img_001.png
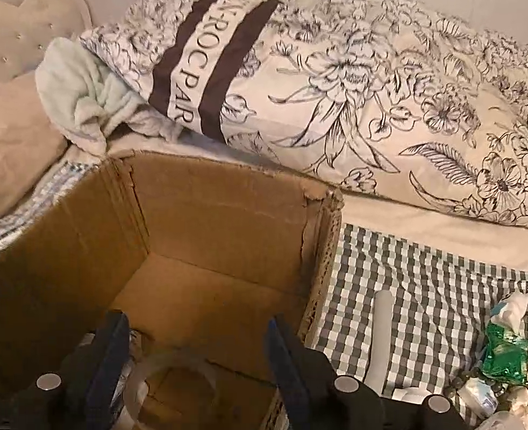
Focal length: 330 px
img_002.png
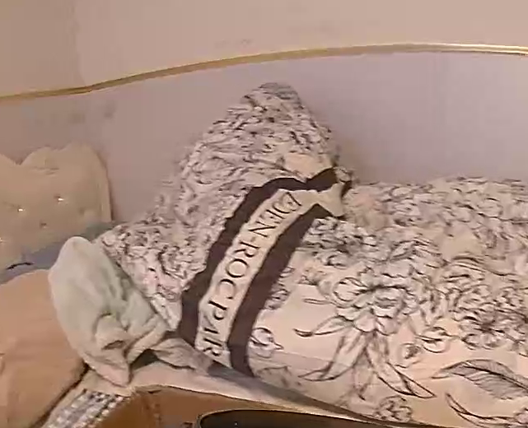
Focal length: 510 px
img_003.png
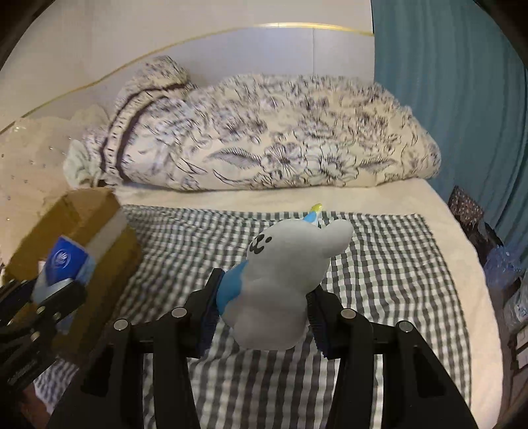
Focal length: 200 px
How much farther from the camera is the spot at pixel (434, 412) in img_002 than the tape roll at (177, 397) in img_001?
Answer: 34.6cm
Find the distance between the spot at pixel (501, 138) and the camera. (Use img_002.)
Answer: 122.8cm
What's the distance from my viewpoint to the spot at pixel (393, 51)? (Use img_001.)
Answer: 47.3cm
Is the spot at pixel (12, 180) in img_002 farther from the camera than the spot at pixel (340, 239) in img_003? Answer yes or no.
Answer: yes
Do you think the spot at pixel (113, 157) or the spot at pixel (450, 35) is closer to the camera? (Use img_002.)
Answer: the spot at pixel (450, 35)
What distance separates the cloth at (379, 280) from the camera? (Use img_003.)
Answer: 26.6cm
